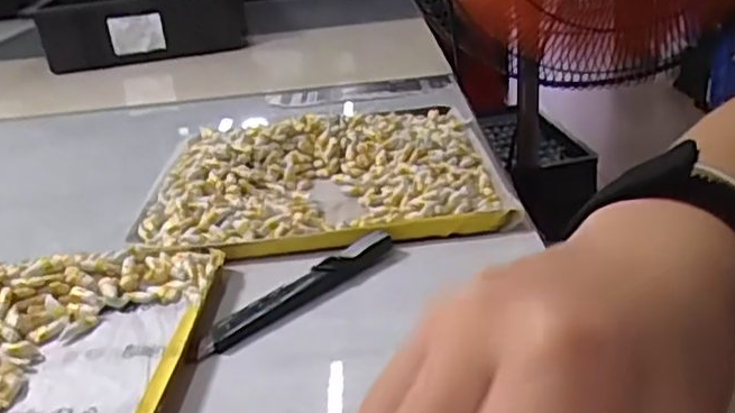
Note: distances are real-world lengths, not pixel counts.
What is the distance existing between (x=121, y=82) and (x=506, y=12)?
0.539 m

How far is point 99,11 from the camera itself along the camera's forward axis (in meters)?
0.915

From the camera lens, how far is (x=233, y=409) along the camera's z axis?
0.960ft

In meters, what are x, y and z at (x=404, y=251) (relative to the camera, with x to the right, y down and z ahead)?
(0.021, 0.026, 0.406)

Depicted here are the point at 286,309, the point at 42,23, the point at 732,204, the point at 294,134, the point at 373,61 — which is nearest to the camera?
the point at 732,204

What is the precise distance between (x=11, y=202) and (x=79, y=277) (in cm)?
54.9

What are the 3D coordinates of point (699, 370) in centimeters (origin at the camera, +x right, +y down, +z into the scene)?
(7.9, 3.9, 16.9)

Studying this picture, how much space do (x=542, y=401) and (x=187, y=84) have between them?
0.919 metres

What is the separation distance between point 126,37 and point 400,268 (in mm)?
700

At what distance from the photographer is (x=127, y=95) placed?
3.223 feet

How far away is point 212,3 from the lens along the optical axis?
953mm

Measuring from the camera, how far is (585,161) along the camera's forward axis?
1818 millimetres

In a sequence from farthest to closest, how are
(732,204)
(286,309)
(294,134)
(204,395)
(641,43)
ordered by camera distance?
(641,43), (294,134), (286,309), (204,395), (732,204)

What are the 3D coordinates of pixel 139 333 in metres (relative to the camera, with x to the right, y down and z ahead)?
(-0.112, 0.063, 0.346)

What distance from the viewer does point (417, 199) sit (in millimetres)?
437

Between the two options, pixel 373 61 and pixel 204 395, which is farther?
pixel 373 61

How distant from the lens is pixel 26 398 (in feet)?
1.016

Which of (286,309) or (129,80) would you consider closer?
(286,309)

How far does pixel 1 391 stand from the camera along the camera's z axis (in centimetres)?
30.6

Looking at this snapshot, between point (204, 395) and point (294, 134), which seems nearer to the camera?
point (204, 395)

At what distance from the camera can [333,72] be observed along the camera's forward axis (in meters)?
1.337

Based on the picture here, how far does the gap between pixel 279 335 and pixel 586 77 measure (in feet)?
2.036

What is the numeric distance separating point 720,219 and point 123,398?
0.786ft
